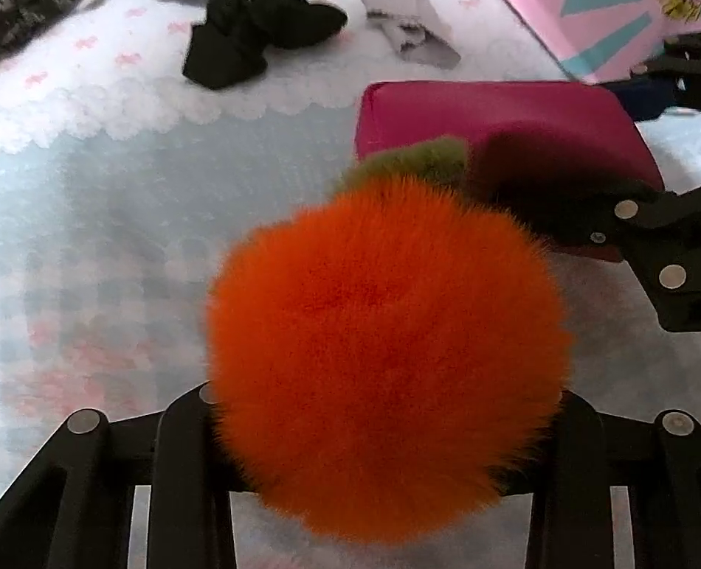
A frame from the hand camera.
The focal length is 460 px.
**Question:** Is there an olive green leaf in this image? (Y/N)
**Answer:** Y.

**Question:** Give the pixel coordinates of an orange fluffy pom-pom. Answer "can't see it" if you can't see it.
**Answer:** x=389, y=354

